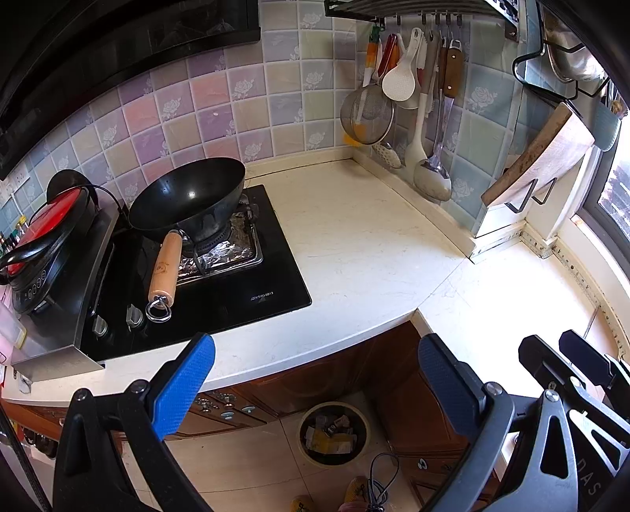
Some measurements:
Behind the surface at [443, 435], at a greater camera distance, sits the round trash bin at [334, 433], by 0.390 meters.
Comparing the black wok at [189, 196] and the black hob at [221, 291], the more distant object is the black wok.
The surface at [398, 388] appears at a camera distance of 0.540 meters.
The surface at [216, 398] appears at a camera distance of 0.405 meters.
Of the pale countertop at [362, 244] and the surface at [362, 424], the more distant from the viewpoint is the surface at [362, 424].
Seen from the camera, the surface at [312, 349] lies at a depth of 0.330 meters.
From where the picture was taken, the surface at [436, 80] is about 0.305 meters away.
